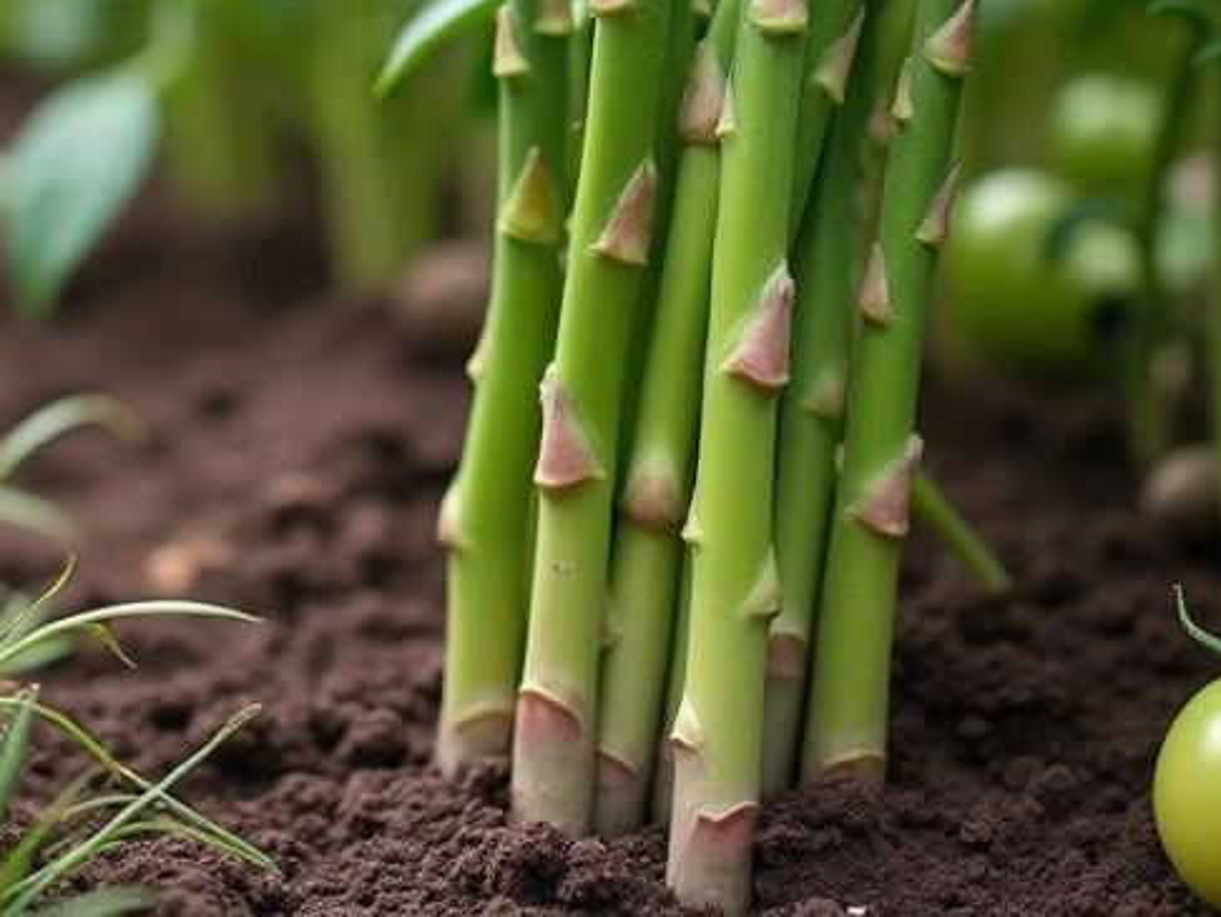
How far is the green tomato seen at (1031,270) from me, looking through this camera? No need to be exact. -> 678 mm
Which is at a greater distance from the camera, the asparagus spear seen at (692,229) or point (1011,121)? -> point (1011,121)
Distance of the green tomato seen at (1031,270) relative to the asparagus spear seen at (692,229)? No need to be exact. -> 216 mm
